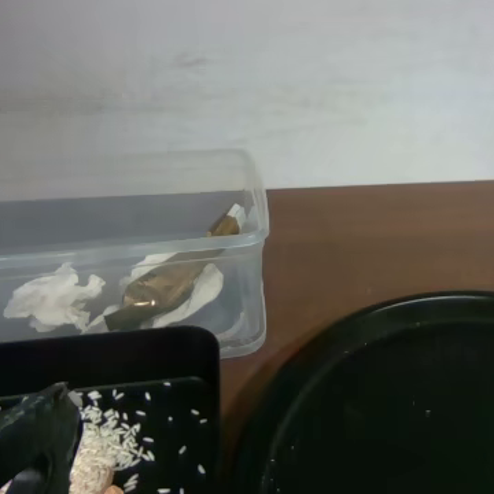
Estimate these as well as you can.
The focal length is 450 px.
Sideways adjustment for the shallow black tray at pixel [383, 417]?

5.6 cm to the right

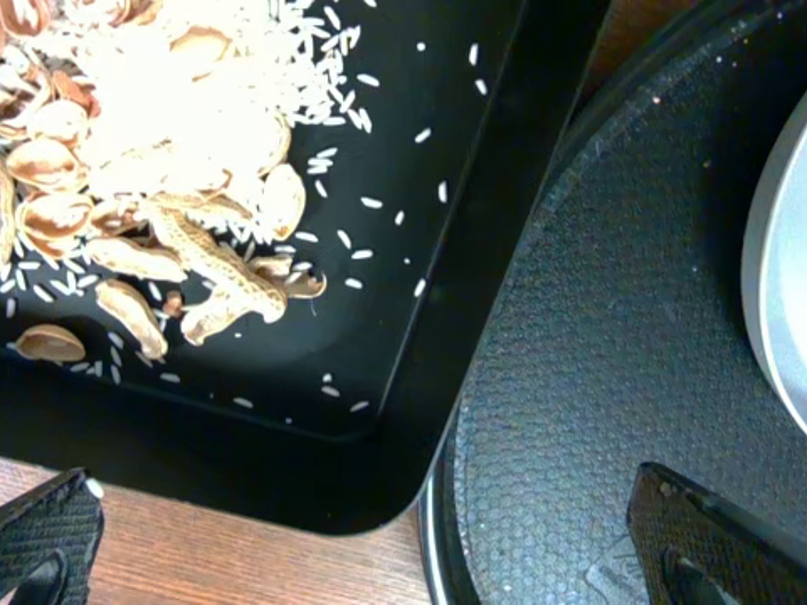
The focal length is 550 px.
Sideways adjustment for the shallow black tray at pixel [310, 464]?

1.9 cm to the left

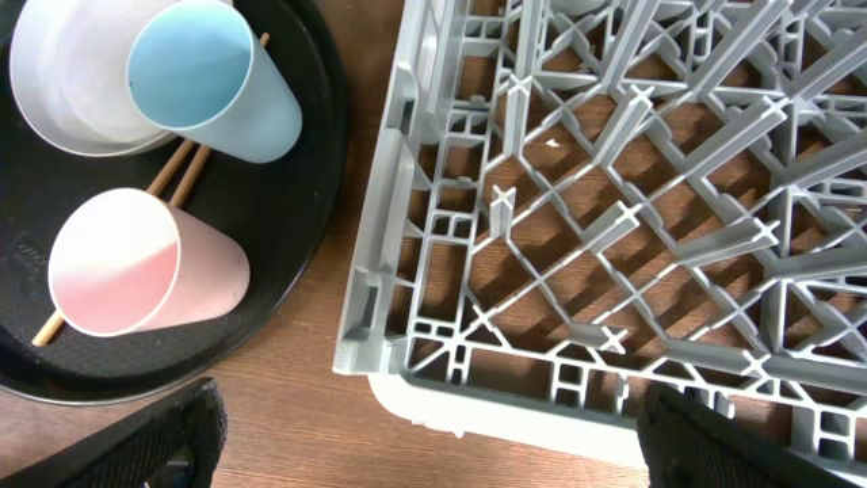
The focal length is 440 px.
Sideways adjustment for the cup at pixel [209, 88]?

14.5 cm to the left

